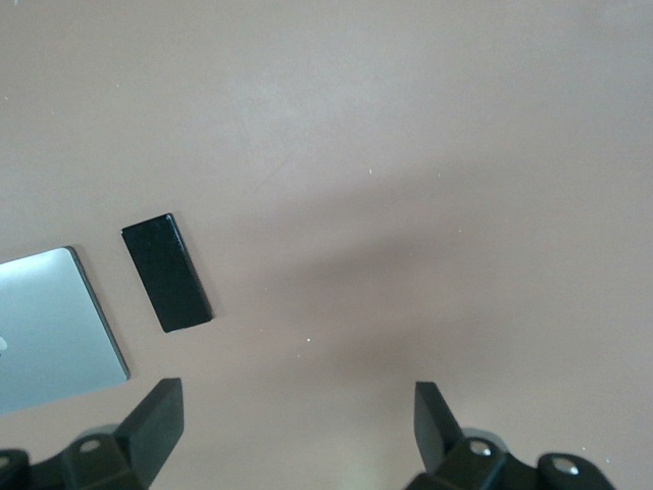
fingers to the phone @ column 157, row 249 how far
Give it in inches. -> Distance is 16.9 in.
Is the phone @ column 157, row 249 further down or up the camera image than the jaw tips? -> In the camera image, the phone @ column 157, row 249 appears further up.
